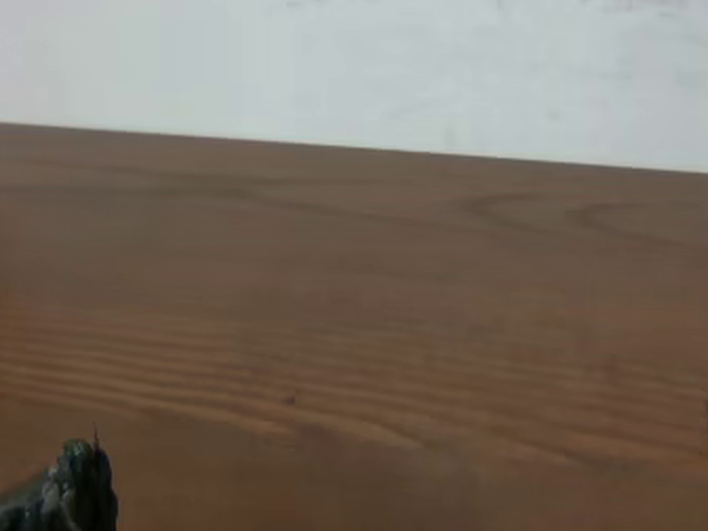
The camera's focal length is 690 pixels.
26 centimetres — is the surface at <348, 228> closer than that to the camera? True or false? False
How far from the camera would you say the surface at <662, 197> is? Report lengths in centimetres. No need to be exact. 53
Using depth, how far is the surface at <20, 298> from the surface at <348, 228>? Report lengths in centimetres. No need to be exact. 22
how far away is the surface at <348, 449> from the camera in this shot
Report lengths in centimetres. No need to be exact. 33
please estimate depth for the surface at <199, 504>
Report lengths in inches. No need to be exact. 12
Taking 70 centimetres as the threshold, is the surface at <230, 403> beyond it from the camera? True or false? False
